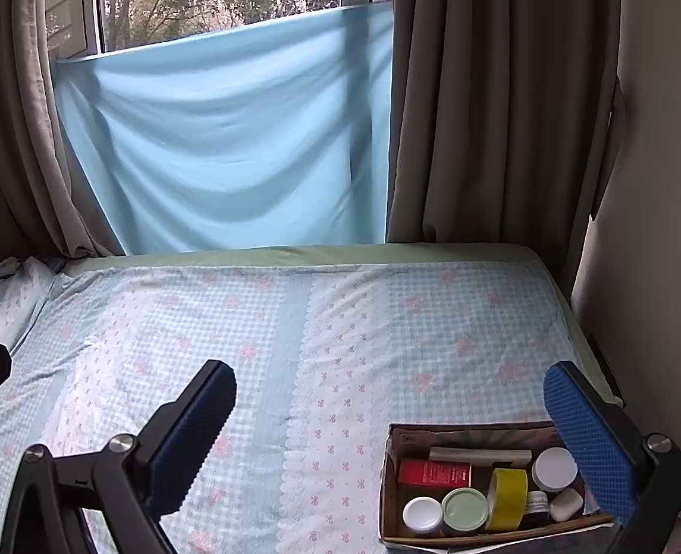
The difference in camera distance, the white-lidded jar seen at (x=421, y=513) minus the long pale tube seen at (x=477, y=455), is -9 centimetres.
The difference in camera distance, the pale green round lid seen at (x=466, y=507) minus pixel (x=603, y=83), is -16 centimetres.
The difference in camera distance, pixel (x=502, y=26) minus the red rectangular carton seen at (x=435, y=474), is 14 centimetres.
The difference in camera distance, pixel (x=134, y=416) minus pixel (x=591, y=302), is -23 centimetres.
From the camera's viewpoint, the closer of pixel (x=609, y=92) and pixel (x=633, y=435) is pixel (x=633, y=435).
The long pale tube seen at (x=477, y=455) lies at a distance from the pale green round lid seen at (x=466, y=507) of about 8 centimetres.
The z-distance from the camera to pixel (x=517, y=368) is 61 centimetres.
